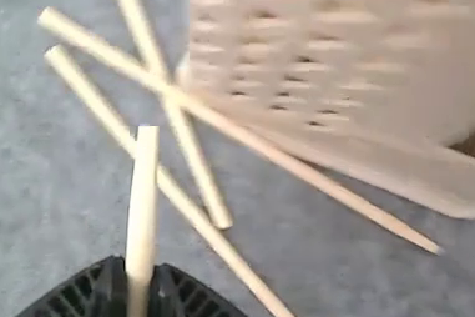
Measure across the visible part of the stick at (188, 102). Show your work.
Physical size ≈ 19.6 cm
Edges: (41, 13), (435, 253)
Size in pixels = √((435 - 41)² + (253 - 13)²) = 461 px
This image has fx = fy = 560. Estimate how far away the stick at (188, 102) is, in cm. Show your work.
Depth = focal length · physical size / size in pixels = 560 · 19.6 / 461 = 23.8 cm
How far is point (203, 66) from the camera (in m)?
0.196
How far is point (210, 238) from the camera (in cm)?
22.9
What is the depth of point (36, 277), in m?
0.229
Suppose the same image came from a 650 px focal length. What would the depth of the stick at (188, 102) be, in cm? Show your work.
Depth = focal length · physical size / size in pixels = 650 · 19.6 / 461 = 27.6 cm
